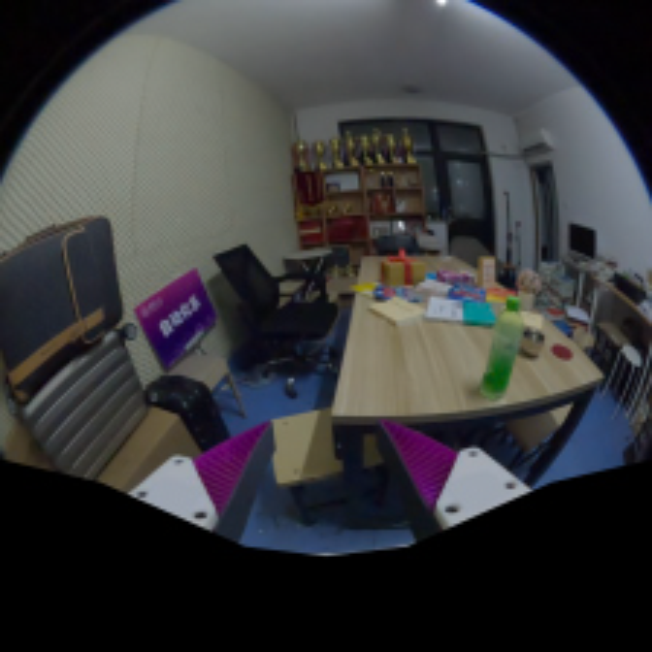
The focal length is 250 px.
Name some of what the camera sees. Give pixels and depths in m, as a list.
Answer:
- worktop (438,368): 0.579 m
- stool (304,443): 0.881 m
- black chair (269,298): 1.852 m
- green bottle (502,356): 0.391 m

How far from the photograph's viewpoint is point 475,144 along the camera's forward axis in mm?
2536

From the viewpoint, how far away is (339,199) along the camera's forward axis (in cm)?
324.1

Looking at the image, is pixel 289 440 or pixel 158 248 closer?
pixel 289 440

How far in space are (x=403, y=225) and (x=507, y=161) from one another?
7.373 ft

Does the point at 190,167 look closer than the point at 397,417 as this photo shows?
No

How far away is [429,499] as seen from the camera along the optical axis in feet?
0.230

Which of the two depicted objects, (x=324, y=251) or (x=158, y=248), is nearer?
(x=158, y=248)

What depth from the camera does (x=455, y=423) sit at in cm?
44.6

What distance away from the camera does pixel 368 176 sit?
3.034m

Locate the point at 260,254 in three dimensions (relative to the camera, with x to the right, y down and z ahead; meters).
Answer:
(-0.669, -0.697, 2.413)

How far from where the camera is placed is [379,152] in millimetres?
2795

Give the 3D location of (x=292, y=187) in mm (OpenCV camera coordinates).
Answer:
(-484, -1886, 3127)

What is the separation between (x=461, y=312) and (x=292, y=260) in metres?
2.468

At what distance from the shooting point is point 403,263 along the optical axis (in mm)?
1134

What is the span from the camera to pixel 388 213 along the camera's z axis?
310.3cm

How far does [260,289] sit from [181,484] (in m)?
1.828

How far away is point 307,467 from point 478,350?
66.8 centimetres
